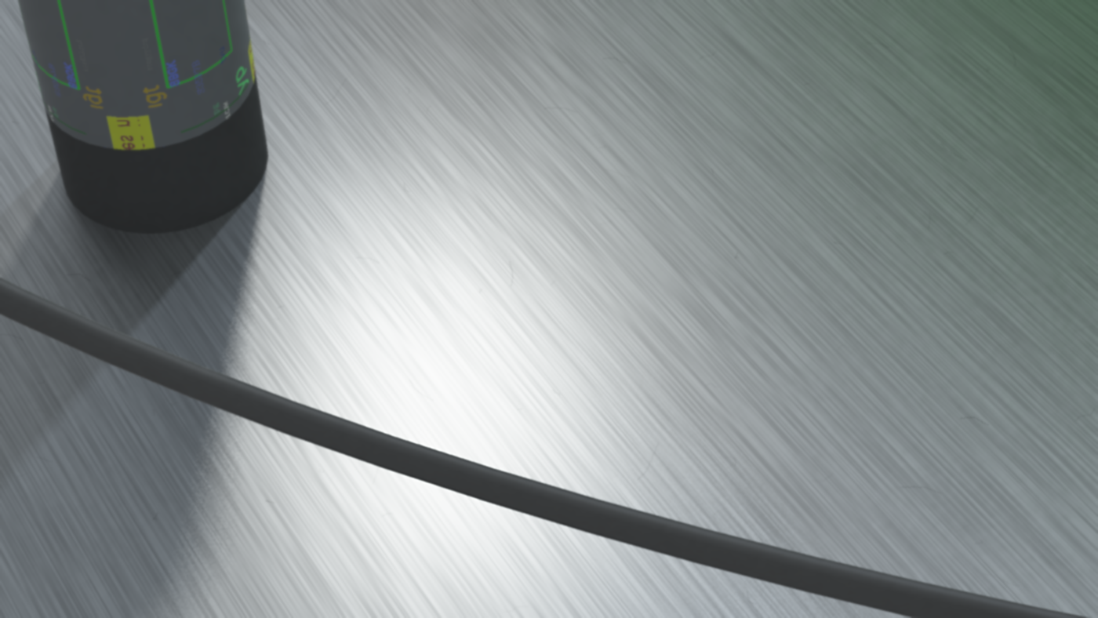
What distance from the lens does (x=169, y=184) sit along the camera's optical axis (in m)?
0.80

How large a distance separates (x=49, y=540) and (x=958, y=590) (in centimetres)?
39.3

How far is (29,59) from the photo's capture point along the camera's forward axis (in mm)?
891

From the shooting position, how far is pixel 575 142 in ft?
2.77

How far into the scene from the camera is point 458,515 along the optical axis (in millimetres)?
720

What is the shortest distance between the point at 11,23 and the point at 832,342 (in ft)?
1.19

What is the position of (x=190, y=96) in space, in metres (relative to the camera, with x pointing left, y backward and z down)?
(0.123, -0.781, -0.073)

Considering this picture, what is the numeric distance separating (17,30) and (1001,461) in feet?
1.40

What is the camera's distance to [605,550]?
70.8 centimetres

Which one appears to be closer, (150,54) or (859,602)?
(859,602)

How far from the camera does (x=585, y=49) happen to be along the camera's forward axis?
88.4cm

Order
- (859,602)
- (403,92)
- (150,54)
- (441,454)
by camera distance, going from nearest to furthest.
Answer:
1. (859,602)
2. (441,454)
3. (150,54)
4. (403,92)

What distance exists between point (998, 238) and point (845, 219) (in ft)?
0.18

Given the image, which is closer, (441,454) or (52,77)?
(441,454)

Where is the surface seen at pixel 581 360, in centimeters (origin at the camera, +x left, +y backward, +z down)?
(-1.1, -76.6, 1.7)

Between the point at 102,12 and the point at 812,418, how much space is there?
0.27 meters

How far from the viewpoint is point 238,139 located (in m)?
0.81

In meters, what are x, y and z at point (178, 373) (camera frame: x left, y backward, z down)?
(0.072, -0.442, 0.013)

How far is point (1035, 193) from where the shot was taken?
81.7cm

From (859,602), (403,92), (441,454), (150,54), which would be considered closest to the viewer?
(859,602)

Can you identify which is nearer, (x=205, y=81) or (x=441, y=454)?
(x=441, y=454)

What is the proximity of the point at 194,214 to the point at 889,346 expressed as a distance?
251 mm

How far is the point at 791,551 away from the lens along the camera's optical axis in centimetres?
41.1
